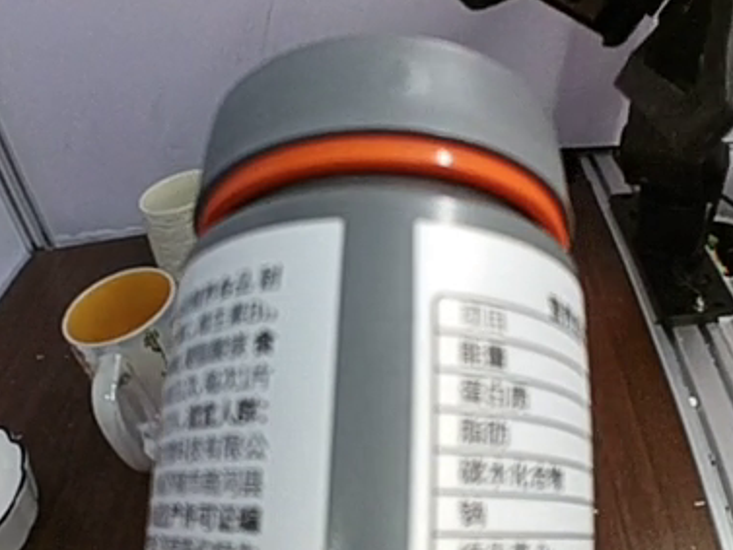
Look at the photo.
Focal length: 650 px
1. Camera-to-spot at <158, 366> range?
Maybe 42.3cm.
2. I'd like the distance from the camera to the spot at <502, 59>.
Estimated at 68.9cm.
3. Would you say the spot at <415, 74> is behind the spot at <100, 352>, depth-wise, from the camera's view? (yes/no)
no
4. In this image, is the spot at <461, 203> over 10cm away from the camera? (yes/no)
no
